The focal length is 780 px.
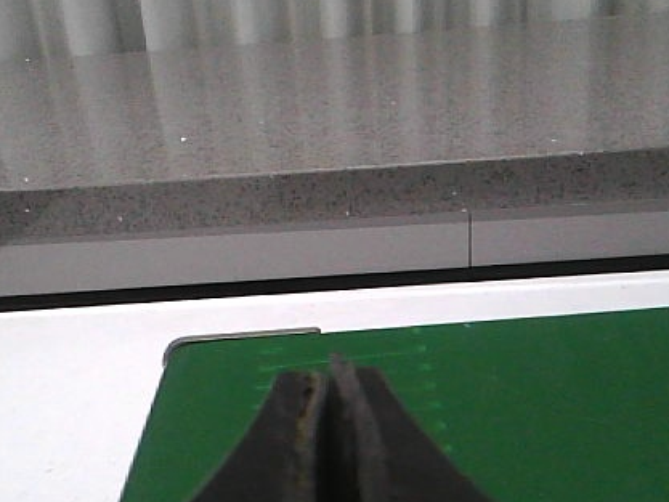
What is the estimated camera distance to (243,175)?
22.24 inches

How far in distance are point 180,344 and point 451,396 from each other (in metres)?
0.141

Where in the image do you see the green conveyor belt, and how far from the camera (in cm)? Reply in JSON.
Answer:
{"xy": [530, 406], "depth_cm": 33.3}

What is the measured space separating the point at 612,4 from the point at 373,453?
111.2 cm

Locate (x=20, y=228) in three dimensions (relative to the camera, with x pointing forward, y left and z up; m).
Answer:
(0.584, 0.234, 0.017)

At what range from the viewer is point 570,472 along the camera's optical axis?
0.965ft

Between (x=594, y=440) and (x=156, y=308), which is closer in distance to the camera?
(x=594, y=440)

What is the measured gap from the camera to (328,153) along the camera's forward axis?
0.598 metres

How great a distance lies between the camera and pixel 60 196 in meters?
0.572

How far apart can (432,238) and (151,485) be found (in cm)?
33.2

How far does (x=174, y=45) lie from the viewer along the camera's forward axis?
111.7 cm

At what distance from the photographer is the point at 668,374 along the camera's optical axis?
1.138ft

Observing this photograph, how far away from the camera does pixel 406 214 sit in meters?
0.578

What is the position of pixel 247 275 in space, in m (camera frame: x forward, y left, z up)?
(0.606, 0.067, -0.019)

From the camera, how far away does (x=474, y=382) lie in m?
0.353

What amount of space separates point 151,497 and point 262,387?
0.259 feet

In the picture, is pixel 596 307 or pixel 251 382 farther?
pixel 596 307

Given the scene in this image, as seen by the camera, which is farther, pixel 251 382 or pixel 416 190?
pixel 416 190
